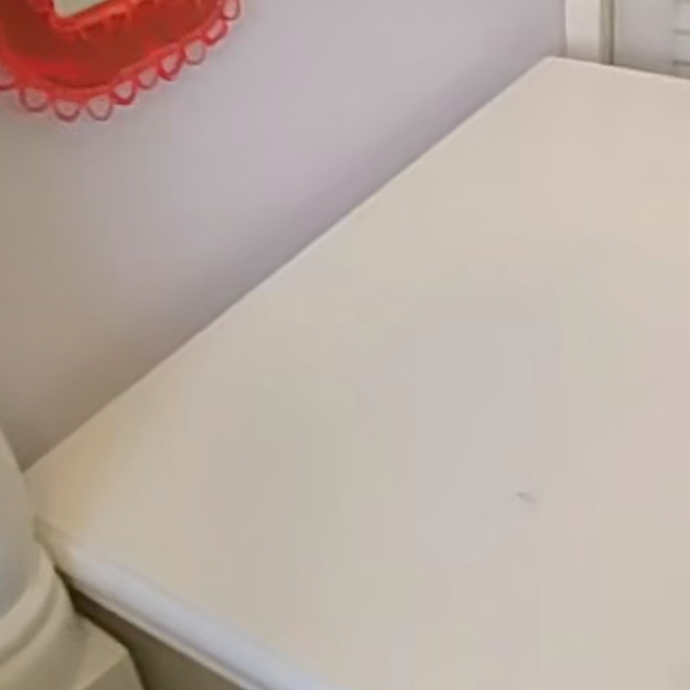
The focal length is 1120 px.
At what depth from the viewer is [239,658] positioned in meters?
0.436

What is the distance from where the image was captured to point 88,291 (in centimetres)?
60.3

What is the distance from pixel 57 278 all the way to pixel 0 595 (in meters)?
0.192

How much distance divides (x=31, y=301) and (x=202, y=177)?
13.5 centimetres

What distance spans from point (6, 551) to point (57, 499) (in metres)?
0.080

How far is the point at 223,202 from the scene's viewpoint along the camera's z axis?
2.215 feet

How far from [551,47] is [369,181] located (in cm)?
19.9

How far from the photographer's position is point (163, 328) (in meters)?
0.645

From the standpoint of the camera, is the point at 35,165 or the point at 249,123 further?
the point at 249,123

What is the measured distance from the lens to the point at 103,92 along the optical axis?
0.501 meters

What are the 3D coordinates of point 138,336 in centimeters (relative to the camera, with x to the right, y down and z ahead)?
(-11.4, -0.6, 63.1)

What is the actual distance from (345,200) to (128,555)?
32.0 centimetres

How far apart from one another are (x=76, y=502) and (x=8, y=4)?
8.80 inches

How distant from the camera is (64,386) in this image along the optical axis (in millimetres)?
598

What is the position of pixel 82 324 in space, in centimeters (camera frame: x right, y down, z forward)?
(-13.9, -1.2, 60.4)

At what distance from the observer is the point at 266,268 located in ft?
2.344

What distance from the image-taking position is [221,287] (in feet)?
2.230

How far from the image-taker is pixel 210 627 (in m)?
0.445

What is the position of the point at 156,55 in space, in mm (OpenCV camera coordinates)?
(-88, -135, 519)
